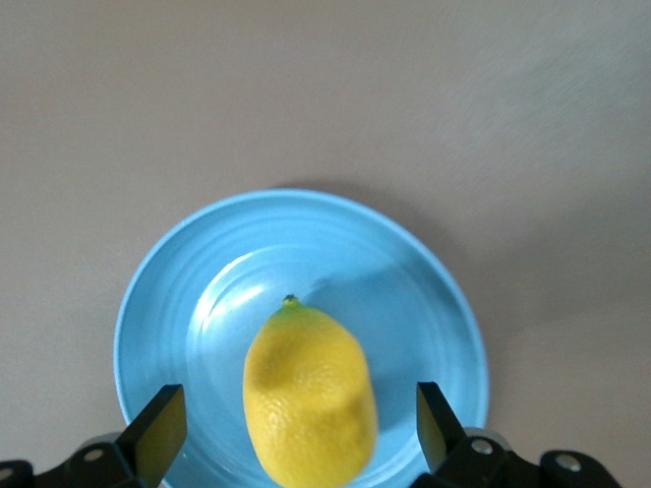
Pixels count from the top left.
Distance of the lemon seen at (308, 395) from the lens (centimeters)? 16.2 centimeters.
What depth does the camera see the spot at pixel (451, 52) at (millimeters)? 194 millimeters.
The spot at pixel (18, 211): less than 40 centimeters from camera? Yes.
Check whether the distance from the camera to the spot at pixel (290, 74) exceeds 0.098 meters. Yes.
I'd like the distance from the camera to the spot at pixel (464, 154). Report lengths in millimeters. 199 millimeters.
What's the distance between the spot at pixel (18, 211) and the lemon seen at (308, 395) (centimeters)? 22.8 centimeters.
